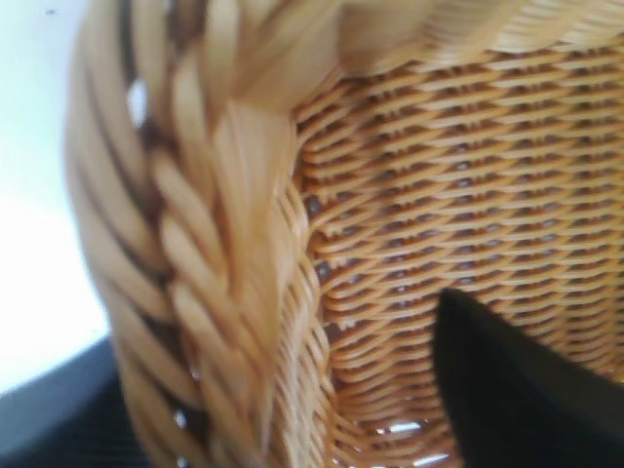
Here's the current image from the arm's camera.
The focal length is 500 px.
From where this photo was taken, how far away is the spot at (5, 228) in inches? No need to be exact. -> 6
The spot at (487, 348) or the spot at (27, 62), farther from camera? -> spot at (27, 62)
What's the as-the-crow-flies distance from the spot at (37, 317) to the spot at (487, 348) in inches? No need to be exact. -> 5
